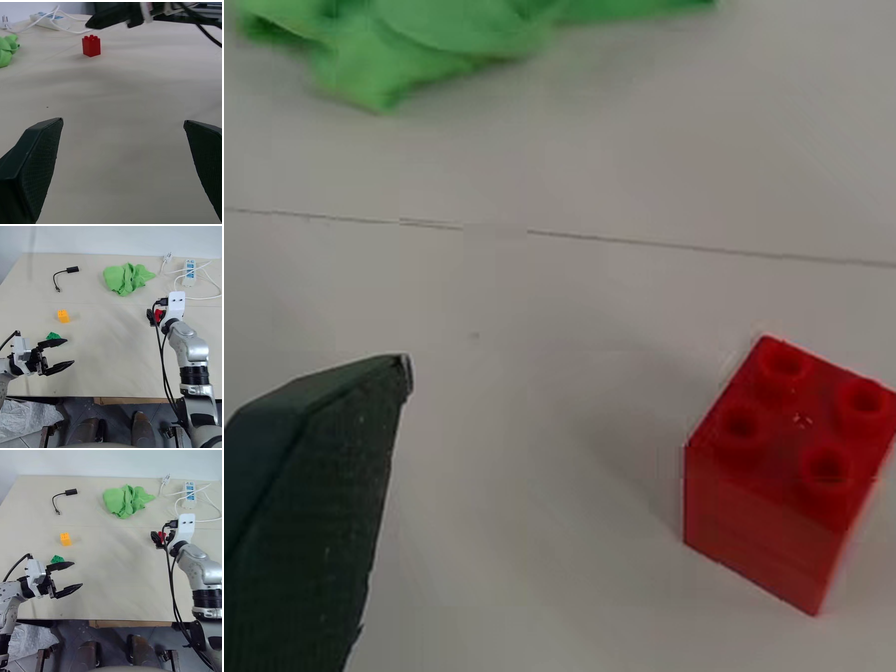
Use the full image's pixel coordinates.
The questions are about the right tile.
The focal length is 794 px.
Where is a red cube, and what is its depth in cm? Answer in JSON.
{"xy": [794, 465], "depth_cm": 13.7}
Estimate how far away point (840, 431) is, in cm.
14.1
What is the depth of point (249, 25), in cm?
32.4
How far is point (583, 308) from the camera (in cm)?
21.2
